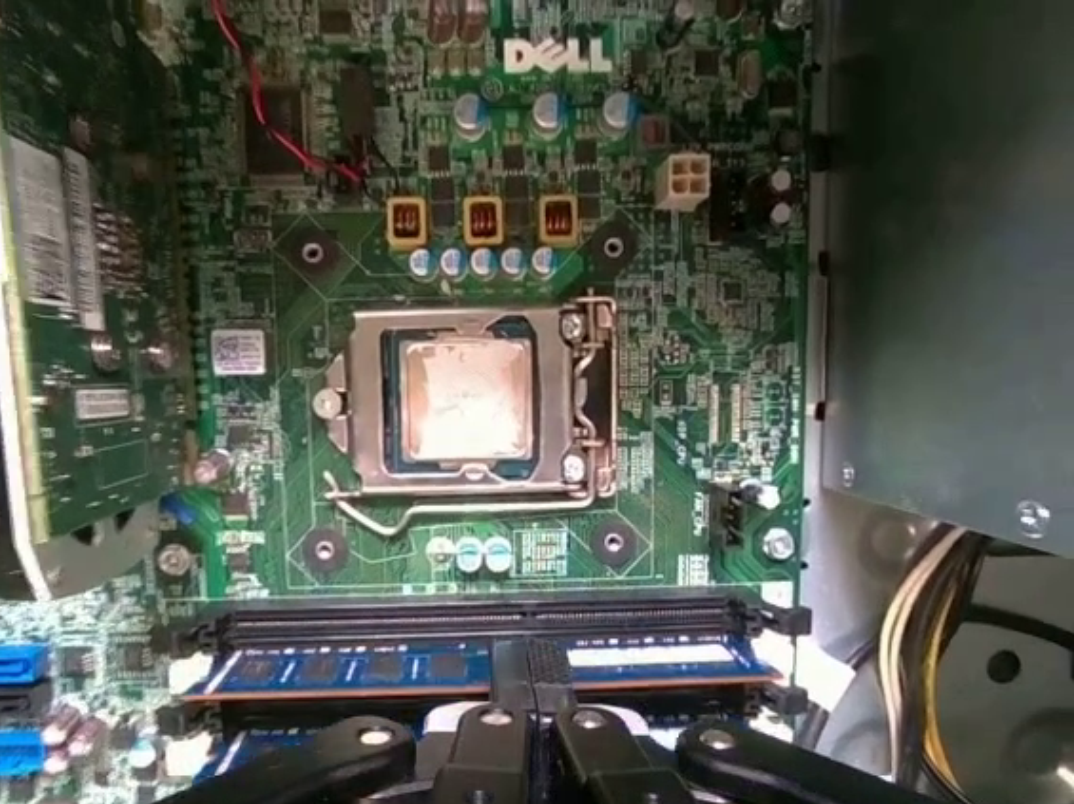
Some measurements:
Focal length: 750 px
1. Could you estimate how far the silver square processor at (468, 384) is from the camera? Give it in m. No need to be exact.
0.19 m.
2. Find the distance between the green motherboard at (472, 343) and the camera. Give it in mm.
186 mm.
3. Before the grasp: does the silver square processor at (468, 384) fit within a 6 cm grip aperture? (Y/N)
Y.
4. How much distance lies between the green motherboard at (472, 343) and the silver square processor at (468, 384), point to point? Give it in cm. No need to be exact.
1 cm.
